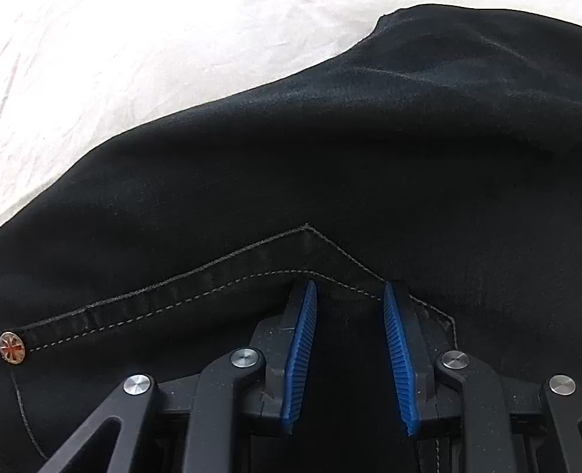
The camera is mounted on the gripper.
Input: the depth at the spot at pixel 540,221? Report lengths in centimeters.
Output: Approximately 11.6 centimeters
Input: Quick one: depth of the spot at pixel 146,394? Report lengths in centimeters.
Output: Approximately 6.7 centimeters
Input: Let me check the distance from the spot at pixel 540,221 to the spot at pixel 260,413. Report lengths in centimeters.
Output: Approximately 12.0 centimeters
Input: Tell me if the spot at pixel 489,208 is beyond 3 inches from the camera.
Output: Yes
